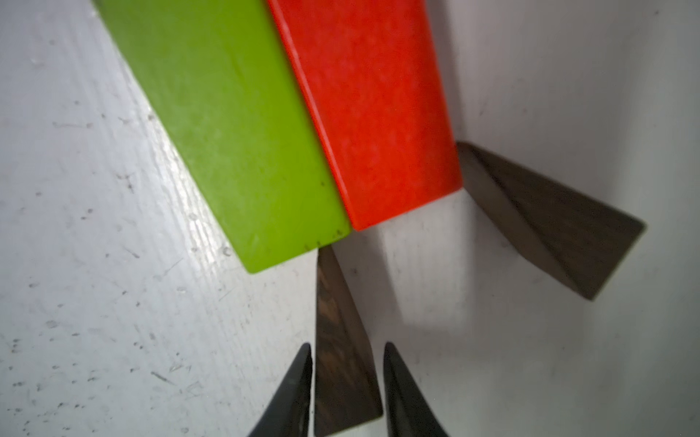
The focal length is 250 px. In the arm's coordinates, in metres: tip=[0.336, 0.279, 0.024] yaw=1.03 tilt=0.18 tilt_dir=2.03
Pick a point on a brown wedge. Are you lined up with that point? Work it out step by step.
Brown wedge: pixel (341, 341)
Where the gripper would land: (349, 355)
Error right in the picture ≈ -0.004 m
Error up in the picture ≈ 0.022 m
Picture right, in the arm's axes = (cos(yaw), sin(yaw)) = (cos(1.03), sin(1.03)) = (0.515, 0.857)
Picture up, in the arm's axes = (-sin(yaw), cos(yaw)) = (-0.857, 0.515)
Move = error right × picture right + error up × picture up = -0.004 × (0.515, 0.857) + 0.022 × (-0.857, 0.515) = (-0.021, 0.008) m
New position = tip + move = (0.336, 0.279) + (-0.021, 0.008) = (0.315, 0.287) m
Length of the move = √((-0.021)² + 0.008²) = 0.022 m
Lined up (within 0.02 m)? 0.022 ≥ 0.02, so no
